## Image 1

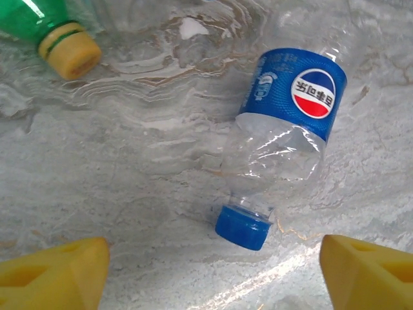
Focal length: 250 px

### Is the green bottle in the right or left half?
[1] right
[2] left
2

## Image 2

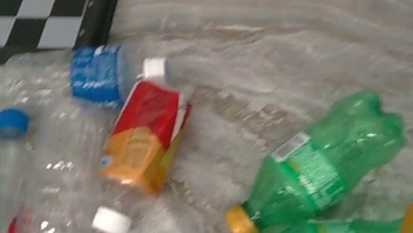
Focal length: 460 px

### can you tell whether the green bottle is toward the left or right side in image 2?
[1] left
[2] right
2

